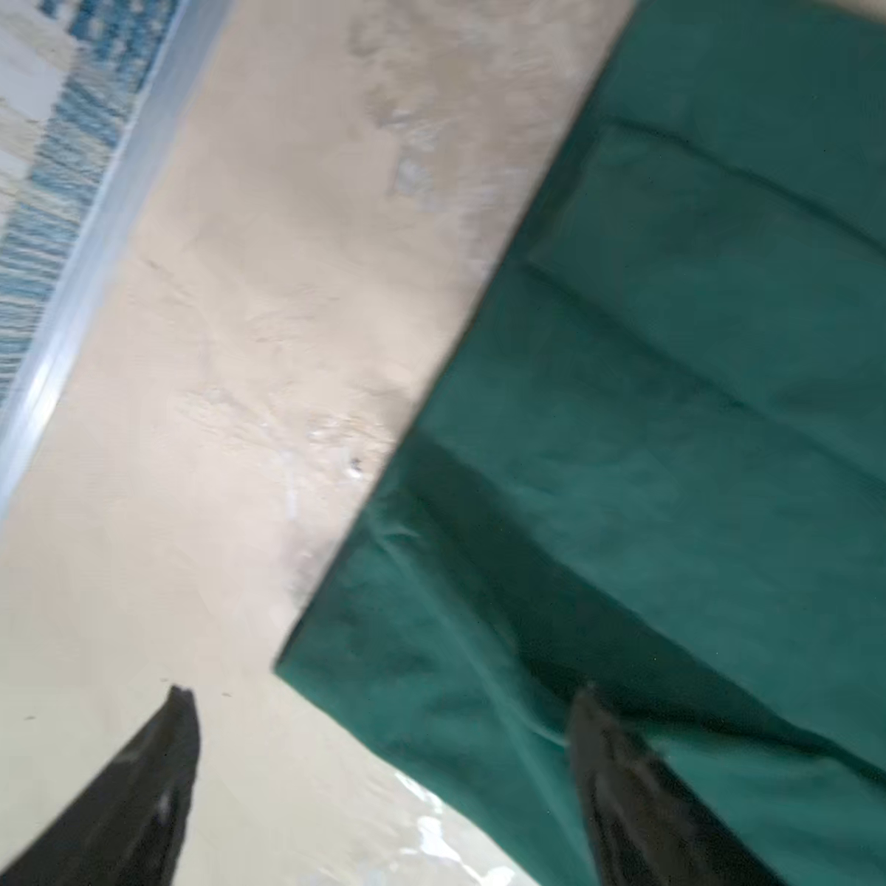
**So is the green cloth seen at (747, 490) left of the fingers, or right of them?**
Right.

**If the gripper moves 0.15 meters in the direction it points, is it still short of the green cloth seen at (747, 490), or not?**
No.

